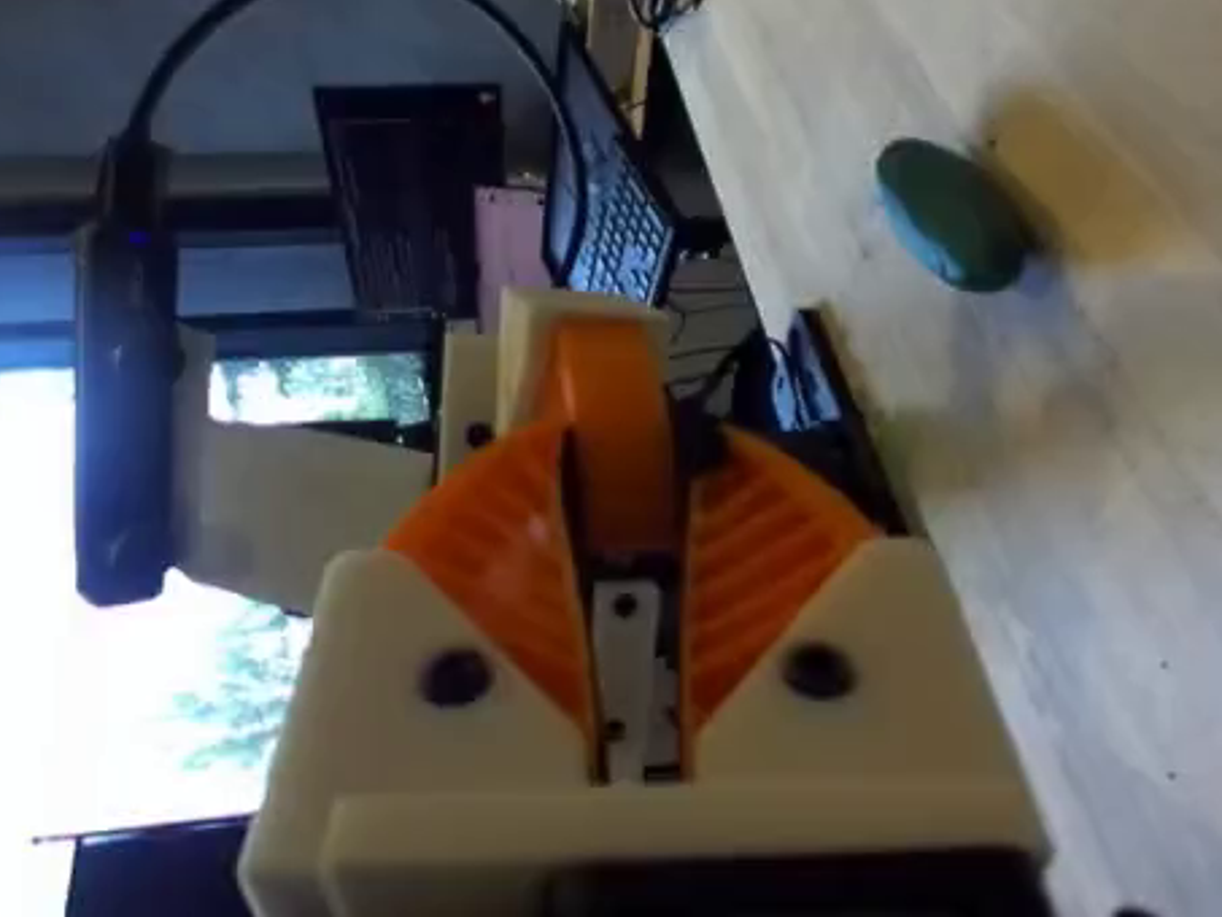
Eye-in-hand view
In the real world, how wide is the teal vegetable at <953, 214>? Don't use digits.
Thirty-six millimetres
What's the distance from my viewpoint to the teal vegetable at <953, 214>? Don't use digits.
Three hundred twenty-two millimetres
